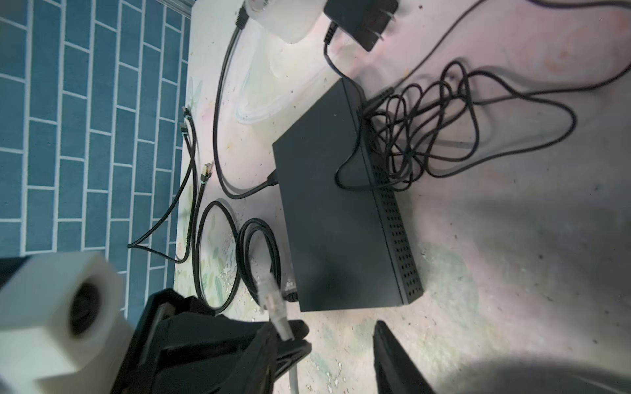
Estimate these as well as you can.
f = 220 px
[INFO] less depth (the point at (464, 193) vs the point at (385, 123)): point at (464, 193)
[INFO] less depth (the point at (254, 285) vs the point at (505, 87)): point at (505, 87)
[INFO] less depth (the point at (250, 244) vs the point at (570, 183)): point at (570, 183)
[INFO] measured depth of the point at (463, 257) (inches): 5.3
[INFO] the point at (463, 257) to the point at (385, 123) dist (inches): 3.8
